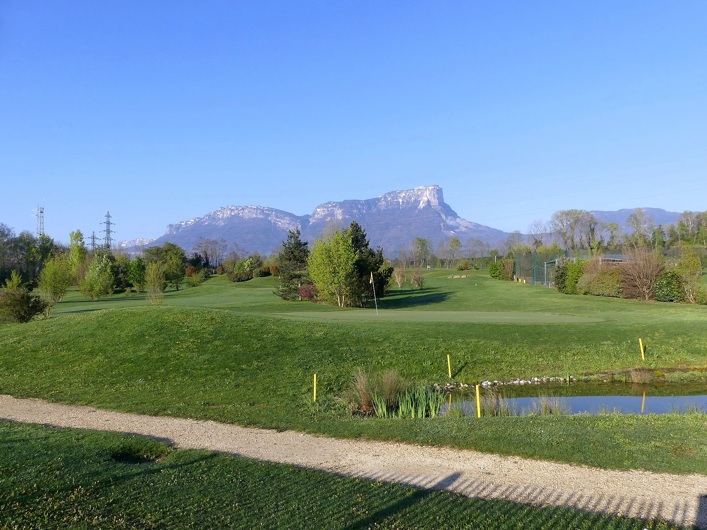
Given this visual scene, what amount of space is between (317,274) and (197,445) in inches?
1260

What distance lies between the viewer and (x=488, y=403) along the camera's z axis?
13370 mm

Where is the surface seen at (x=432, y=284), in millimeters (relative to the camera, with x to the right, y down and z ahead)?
(11896, 2928, 76387)

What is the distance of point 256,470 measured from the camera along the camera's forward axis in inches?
311

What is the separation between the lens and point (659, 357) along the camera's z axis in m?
19.8

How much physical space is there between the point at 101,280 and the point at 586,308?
50998 millimetres

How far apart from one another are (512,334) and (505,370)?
3.94 metres

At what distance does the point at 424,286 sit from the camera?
241ft

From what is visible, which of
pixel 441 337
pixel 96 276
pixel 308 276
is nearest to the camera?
pixel 441 337

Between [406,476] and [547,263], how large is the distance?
196 feet

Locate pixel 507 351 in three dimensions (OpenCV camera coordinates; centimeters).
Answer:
(611, 344, 2016)

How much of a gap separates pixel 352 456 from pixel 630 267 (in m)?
41.5

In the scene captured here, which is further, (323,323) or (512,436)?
(323,323)

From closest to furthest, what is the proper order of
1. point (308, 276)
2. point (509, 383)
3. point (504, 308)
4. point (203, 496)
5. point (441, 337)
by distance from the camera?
point (203, 496), point (509, 383), point (441, 337), point (504, 308), point (308, 276)

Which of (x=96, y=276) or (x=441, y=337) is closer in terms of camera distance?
(x=441, y=337)

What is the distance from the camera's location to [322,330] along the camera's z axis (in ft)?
71.0

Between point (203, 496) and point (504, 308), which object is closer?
point (203, 496)

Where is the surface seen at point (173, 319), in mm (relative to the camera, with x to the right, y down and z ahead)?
(-7875, 2374, 22178)

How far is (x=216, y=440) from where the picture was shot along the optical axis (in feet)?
32.5

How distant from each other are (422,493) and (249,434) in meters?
4.65

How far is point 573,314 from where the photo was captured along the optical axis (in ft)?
107

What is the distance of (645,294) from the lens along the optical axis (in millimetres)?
42057

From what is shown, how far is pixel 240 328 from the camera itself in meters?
21.3
